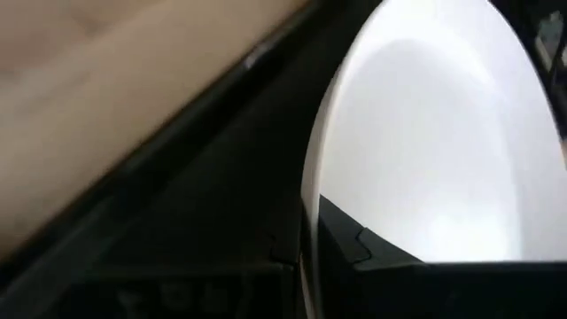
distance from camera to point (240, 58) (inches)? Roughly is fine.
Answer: 7 in.
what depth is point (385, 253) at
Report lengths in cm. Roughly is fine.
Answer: 6 cm.
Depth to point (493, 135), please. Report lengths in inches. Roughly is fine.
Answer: 8 in.
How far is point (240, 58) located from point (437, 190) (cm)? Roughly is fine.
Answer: 14 cm.
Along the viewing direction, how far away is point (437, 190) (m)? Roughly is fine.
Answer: 0.17 m.
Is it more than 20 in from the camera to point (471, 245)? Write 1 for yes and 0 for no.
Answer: 0
